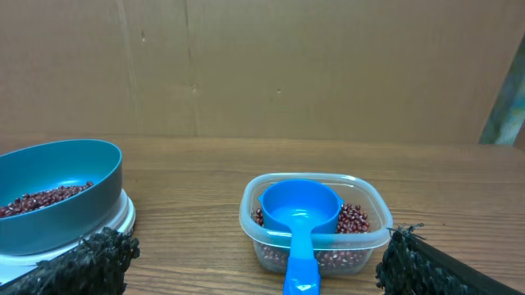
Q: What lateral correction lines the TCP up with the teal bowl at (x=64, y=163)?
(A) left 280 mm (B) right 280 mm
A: (A)
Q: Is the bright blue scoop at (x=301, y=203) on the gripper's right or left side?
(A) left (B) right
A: (B)
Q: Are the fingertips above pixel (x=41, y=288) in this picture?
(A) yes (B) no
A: (A)
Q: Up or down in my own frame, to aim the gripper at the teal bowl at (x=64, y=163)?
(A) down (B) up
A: (A)
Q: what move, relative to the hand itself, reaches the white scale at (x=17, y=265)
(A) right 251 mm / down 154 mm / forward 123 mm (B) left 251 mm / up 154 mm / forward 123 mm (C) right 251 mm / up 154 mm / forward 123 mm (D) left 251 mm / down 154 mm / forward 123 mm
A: (D)
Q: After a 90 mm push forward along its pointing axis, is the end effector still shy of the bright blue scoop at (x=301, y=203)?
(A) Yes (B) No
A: (A)
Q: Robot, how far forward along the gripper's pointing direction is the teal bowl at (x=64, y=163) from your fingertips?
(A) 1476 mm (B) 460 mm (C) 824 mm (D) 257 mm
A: (D)
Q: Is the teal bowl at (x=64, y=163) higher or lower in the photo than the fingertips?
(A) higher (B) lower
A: (A)
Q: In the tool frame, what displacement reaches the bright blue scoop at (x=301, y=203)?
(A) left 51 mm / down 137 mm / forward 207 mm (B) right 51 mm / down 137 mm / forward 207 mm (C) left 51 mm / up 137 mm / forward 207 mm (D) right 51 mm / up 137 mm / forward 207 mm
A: (B)
